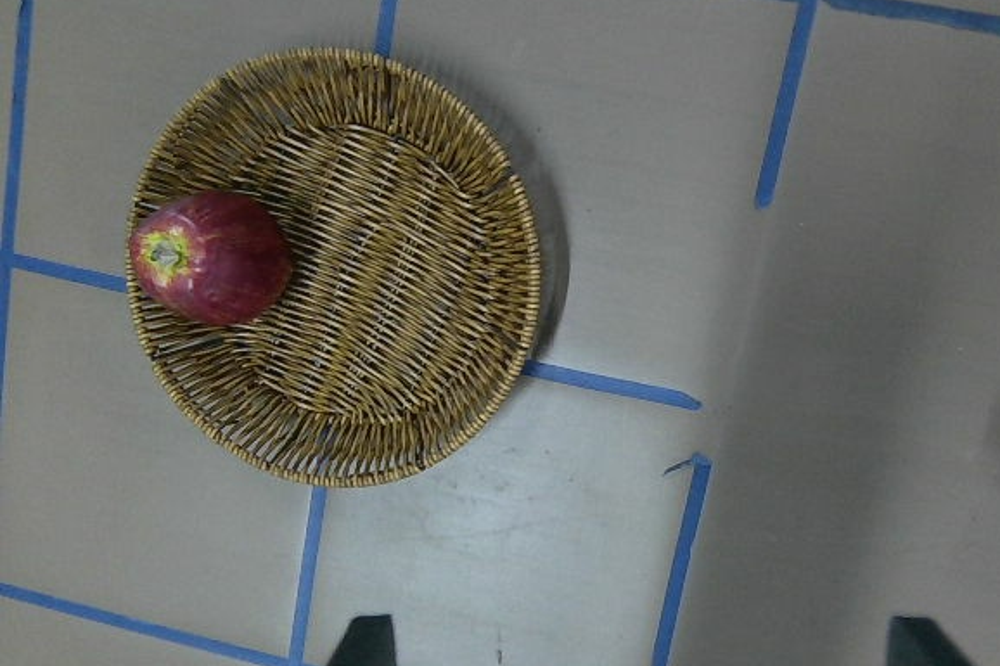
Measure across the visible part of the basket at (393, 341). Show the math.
Physical size ~ 24.8 cm
Edges: (333, 49), (333, 485)
Apparent size = 485 - 49 = 436 px
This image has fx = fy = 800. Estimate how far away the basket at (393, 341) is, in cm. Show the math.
Depth = focal length * physical size / apparent size = 800 * 24.8 / 436 = 45.5 cm
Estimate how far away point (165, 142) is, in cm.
46.3
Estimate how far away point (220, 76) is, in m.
0.452
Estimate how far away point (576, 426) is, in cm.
49.6
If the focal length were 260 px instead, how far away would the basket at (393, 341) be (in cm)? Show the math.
Depth = focal length * physical size / apparent size = 260 * 24.8 / 436 = 14.8 cm
